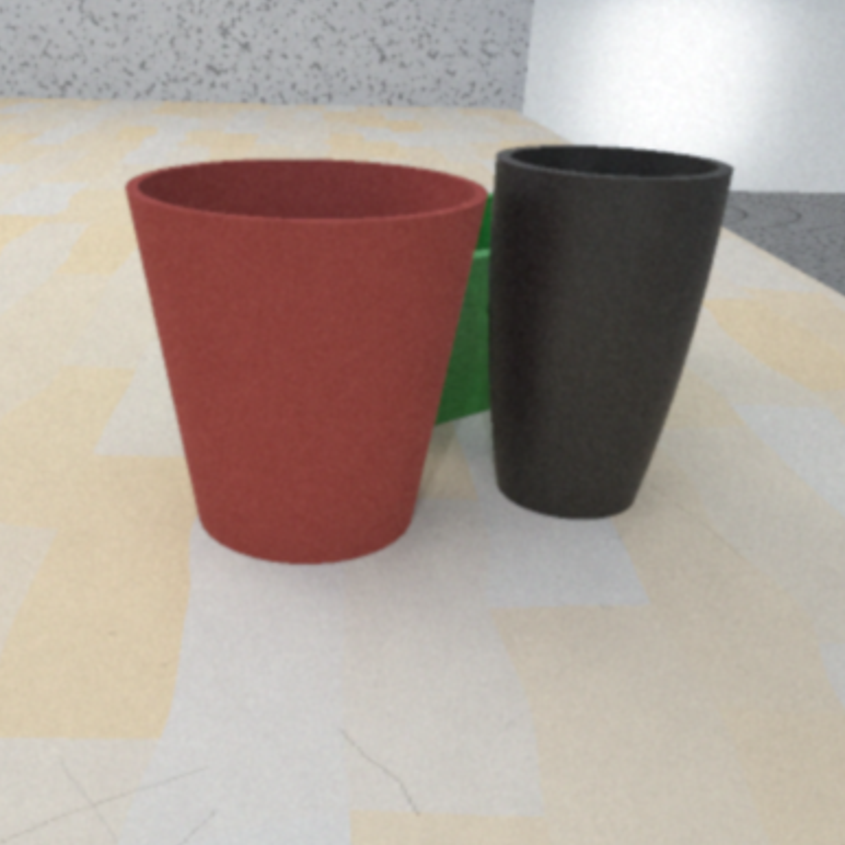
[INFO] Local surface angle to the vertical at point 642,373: 5 deg
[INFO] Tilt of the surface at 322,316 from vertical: 8 deg
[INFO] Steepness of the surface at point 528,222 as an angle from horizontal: 89 deg
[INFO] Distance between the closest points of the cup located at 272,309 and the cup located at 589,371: 7mm
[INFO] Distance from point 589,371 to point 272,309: 88mm
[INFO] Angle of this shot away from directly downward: 67 deg
